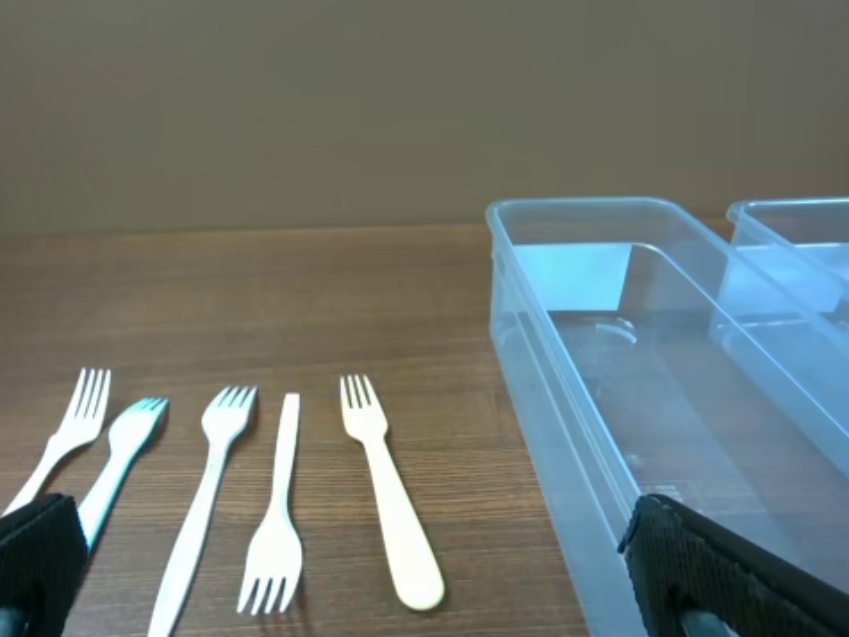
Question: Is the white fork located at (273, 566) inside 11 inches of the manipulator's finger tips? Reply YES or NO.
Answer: YES

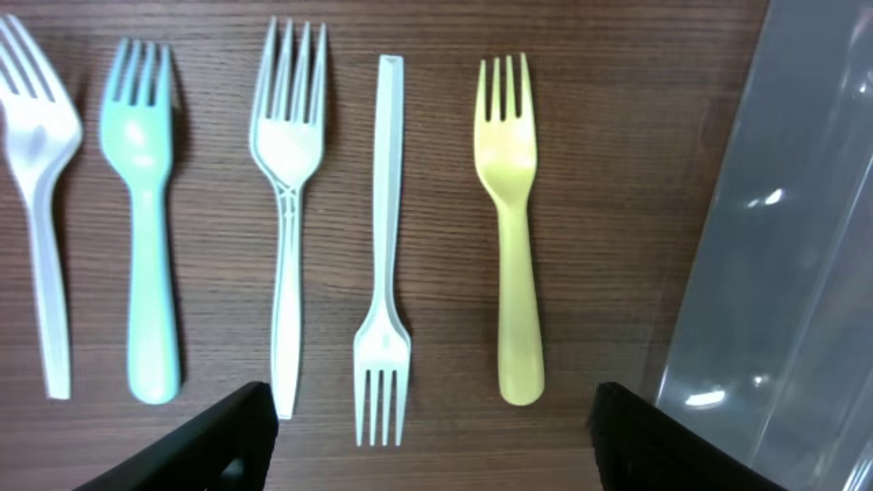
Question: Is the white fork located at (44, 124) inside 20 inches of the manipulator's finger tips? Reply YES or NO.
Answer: YES

